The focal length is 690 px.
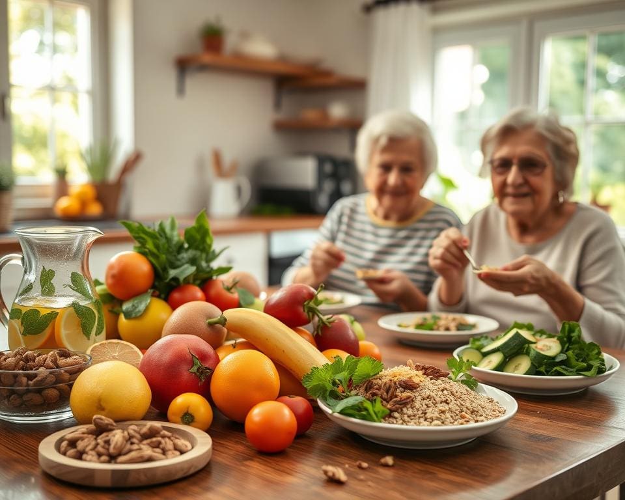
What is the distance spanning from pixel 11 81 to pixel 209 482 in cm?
310

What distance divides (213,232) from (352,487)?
2436mm

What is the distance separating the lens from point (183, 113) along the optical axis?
154 inches

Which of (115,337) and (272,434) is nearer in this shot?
(272,434)

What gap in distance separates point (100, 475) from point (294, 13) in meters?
4.01

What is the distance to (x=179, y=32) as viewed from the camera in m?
3.82

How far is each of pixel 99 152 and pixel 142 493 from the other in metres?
3.16

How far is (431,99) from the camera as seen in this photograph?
413 cm

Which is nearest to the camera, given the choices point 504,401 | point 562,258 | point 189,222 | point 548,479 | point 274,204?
point 548,479

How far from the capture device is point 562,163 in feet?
6.24

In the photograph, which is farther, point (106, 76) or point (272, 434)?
point (106, 76)

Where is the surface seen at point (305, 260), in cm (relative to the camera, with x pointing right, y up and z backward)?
(-2, -3, -234)

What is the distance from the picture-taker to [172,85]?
383 cm

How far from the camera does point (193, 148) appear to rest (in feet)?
13.1

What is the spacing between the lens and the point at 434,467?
861 millimetres

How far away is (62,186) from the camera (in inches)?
138

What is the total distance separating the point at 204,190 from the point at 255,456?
332cm

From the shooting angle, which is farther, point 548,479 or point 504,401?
point 504,401

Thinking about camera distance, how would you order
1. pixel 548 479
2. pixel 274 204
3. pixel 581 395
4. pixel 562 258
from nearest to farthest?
pixel 548 479, pixel 581 395, pixel 562 258, pixel 274 204

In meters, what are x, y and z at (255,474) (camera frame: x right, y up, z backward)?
(-0.07, -0.27, -0.84)

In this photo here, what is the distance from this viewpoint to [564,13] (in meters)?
3.53

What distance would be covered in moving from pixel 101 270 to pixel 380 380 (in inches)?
86.6

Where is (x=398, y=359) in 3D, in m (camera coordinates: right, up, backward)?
(0.18, -0.22, -1.41)
